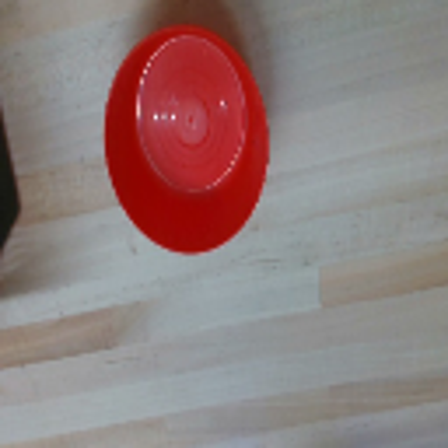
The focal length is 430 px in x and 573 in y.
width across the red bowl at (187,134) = 0.119 metres
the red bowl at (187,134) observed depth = 0.343 metres
